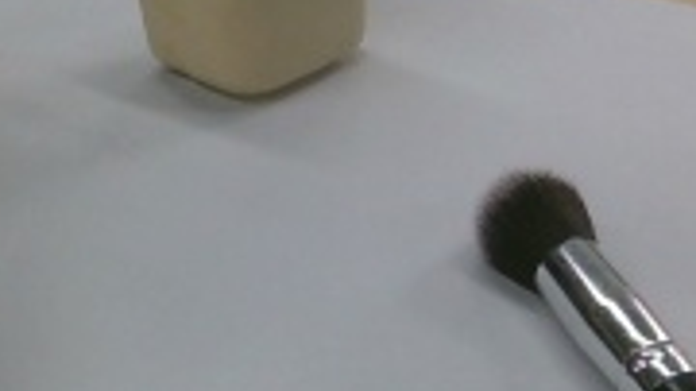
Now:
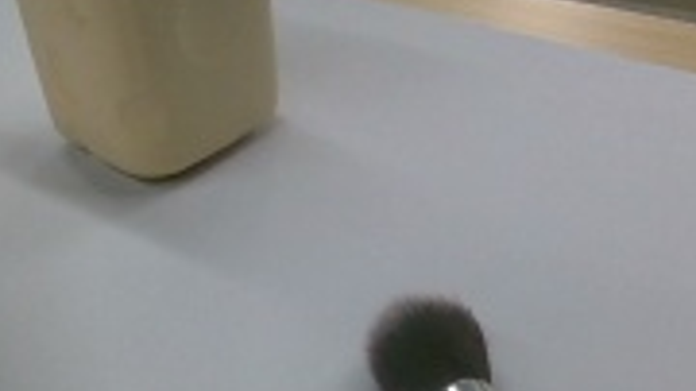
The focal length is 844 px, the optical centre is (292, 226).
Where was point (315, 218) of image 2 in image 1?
[407, 129]
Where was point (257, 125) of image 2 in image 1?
[344, 55]
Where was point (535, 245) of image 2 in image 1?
[622, 153]
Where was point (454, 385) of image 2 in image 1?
[563, 245]
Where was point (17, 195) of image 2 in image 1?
[116, 109]
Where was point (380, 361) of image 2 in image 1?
[490, 231]
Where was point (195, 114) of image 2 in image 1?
[291, 32]
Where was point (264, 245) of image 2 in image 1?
[360, 150]
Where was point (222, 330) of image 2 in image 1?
[327, 216]
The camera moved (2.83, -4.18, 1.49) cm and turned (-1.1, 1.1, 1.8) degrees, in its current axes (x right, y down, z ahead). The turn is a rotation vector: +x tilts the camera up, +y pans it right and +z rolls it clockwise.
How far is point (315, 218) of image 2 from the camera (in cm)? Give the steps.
In image 1: (407, 129)
Lens distortion: small
With the camera's turn undone = (407, 129) rotated by (1.1, -1.1, -1.8) degrees = (387, 109)
Disparity in y = 109 − 218 = -109 px
Pixels from centre = 109 − 226 = -117 px
Depth = (focal length × move down − pixels from centre × move ahead) / disparity = (844 × (-4.18) − (-117) × 1.49) / (-109) = (-3527.92 − (-174.33)) / (-109) = -3353.59 / (-109) = 30.8 cm
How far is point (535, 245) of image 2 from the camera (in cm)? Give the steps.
In image 1: (622, 153)
Lens distortion: small
With the camera's turn undone = (622, 153) rotated by (1.1, -1.1, -1.8) degrees = (601, 127)
Disparity in y = 127 − 245 = -118 px
Pixels from centre = 127 − 226 = -99 px
Depth = (focal length × move down − pixels from centre × move ahead) / disparity = (844 × (-4.18) − (-99) × 1.49) / (-118) = (-3527.92 − (-147.51)) / (-118) = -3380.41 / (-118) = 28.6 cm
